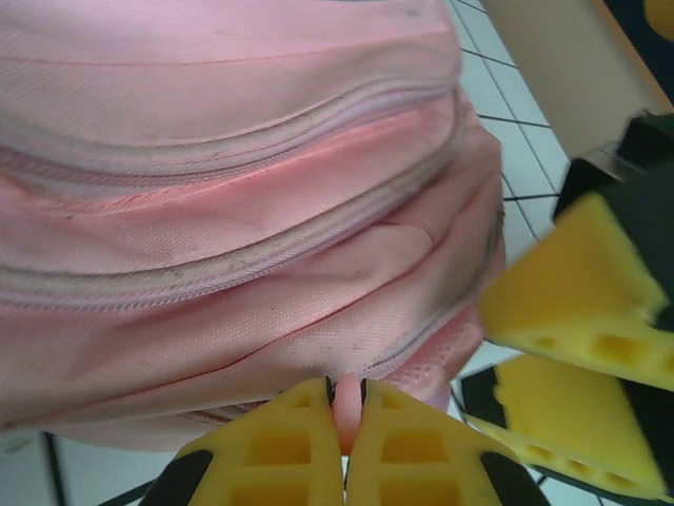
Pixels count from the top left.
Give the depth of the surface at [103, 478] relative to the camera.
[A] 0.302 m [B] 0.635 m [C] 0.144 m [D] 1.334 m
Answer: C
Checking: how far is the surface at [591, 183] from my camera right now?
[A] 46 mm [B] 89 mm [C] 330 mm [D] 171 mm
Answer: D
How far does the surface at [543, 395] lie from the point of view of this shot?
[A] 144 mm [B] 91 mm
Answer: A
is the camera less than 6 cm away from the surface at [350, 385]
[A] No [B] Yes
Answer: A
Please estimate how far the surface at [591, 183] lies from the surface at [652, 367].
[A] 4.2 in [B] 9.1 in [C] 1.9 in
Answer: A
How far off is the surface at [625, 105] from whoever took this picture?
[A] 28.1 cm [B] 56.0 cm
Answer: B
